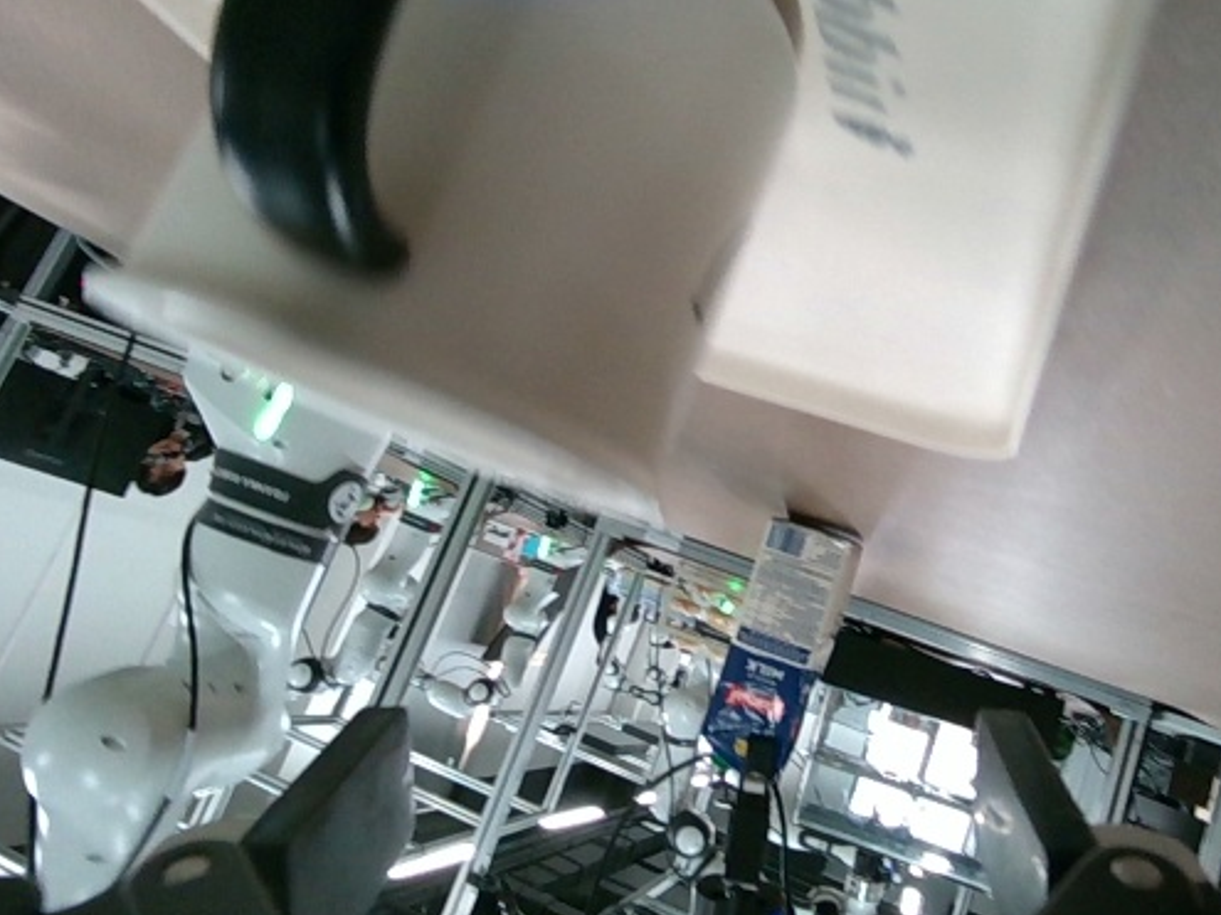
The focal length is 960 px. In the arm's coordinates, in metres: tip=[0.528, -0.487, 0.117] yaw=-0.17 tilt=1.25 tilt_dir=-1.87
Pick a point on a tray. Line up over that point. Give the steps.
Tray: pixel (992, 168)
Spot straight below the gripper: (898, 145)
Gap right in the image ≈ 0.020 m
Gap up in the image ≈ 0.002 m
Image right, in the arm's axes = (cos(yaw), sin(yaw)) = (cos(-0.17), sin(-0.17)) = (0.986, -0.169)
Image up, in the arm's axes = (-sin(yaw), cos(yaw)) = (0.169, 0.986)
Move = gap right × image right + gap up × image up = 0.020 × (0.986, -0.169) + 0.002 × (0.169, 0.986) = (0.020, -0.001) m
New position = tip + move = (0.528, -0.487) + (0.020, -0.001) = (0.548, -0.488) m
Length of the move = √(0.020² + (-0.001)²) = 0.02002 m
Already lined up (within 0.02 m)? 0.02002 ≥ 0.02, so no
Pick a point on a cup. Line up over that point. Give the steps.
Cup: pixel (526, 168)
Spot straight below the gripper: (898, 145)
Gap right in the image ≈ -0.044 m
Gap up in the image ≈ 0.057 m (measured parallel to the ground, though from here the point appears below the landing spot)
Image right, in the arm's axes = (cos(yaw), sin(yaw)) = (cos(-0.17), sin(-0.17)) = (0.986, -0.169)
Image up, in the arm's axes = (-sin(yaw), cos(yaw)) = (0.169, 0.986)
Move = gap right × image right + gap up × image up = -0.044 × (0.986, -0.169) + 0.057 × (0.169, 0.986) = (-0.034, 0.064) m
New position = tip + move = (0.528, -0.487) + (-0.034, 0.064) = (0.494, -0.423) m
Length of the move = √((-0.034)² + 0.064²) = 0.072 m
Already lined up (within 0.02 m)? 0.072 ≥ 0.02, so no
